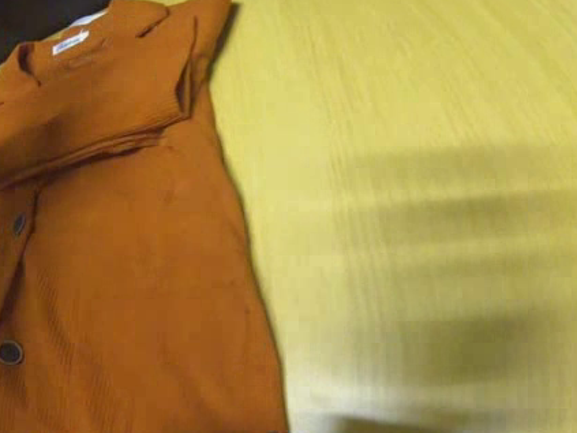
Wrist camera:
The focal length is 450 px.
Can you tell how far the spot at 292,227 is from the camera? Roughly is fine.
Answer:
0.26 m
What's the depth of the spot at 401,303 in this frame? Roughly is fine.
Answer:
0.22 m
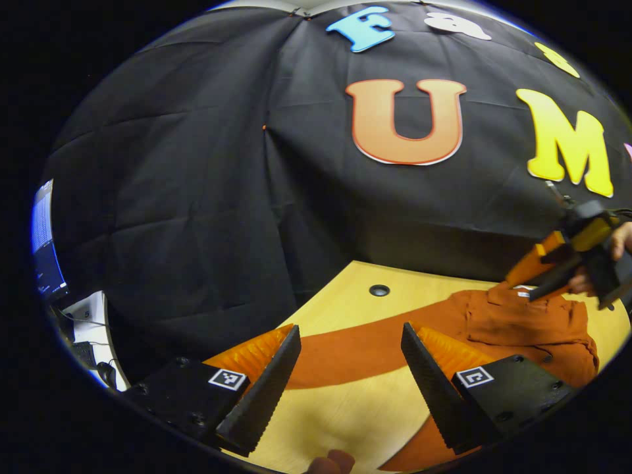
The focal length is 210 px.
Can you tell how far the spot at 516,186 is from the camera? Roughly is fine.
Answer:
0.31 m
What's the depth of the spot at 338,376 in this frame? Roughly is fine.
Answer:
0.26 m
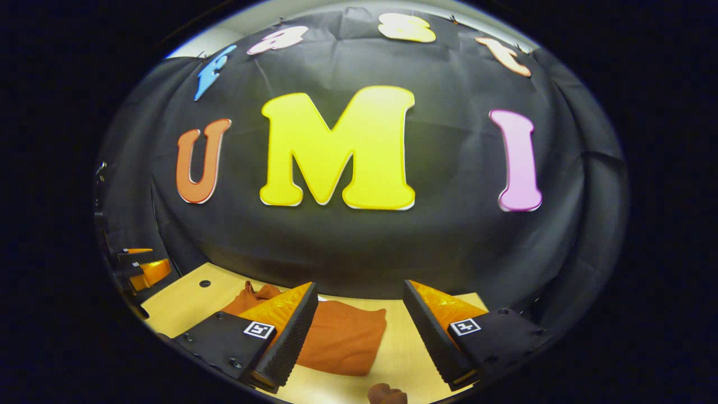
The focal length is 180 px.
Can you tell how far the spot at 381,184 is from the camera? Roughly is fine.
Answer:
0.36 m
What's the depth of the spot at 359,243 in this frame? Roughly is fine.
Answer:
0.38 m
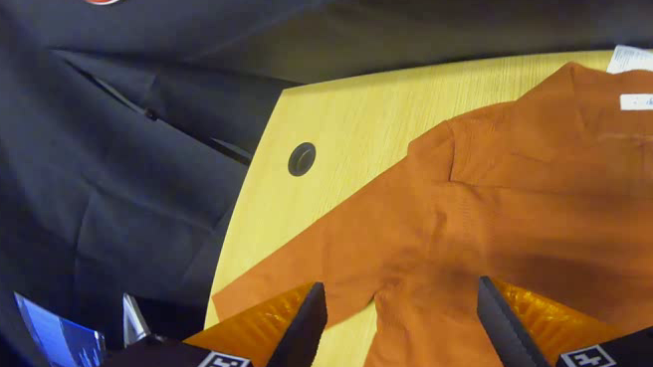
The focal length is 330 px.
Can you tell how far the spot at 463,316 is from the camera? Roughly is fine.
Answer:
0.22 m
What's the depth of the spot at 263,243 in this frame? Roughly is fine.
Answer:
0.45 m
